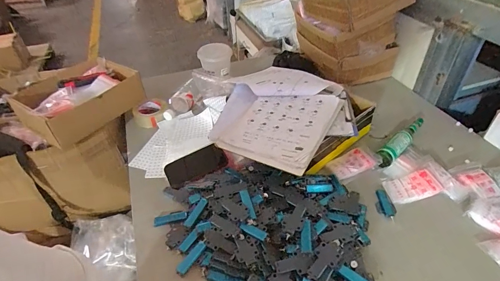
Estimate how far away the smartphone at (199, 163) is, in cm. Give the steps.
Edge pixels: (166, 179), (224, 152)
Real size across the view ≈ 17.3 cm
Size in pixels = √((224 − 166)² + (179 − 152)²) = 64 px
Focal length ≈ 300 px
Distance = focal length × real size / size in pixels = 300 × 17.3 / 64 = 81.1 cm
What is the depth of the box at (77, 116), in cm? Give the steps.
Edge pixels: (27, 127), (137, 71)
Real size across the view ≈ 37.4 cm
Size in pixels = √((137 − 27)² + (127 − 71)²) = 123 px
Distance = focal length × real size / size in pixels = 300 × 37.4 / 123 = 91.2 cm
